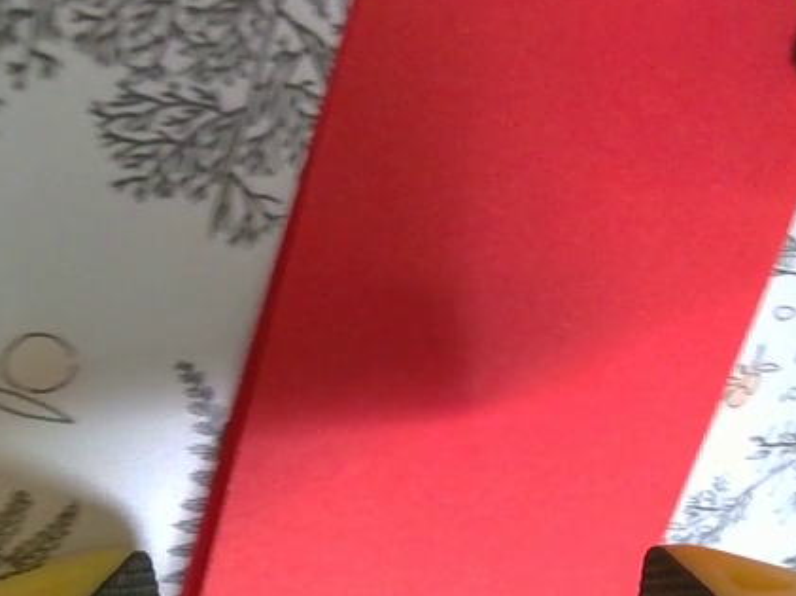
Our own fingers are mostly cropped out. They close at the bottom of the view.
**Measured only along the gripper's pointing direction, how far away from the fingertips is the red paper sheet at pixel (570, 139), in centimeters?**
3.4 cm more.

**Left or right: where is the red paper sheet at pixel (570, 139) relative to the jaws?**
Should be right.

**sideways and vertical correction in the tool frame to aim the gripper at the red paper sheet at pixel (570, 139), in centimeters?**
It's 2.4 cm to the right and 4.8 cm up in the gripper's frame.

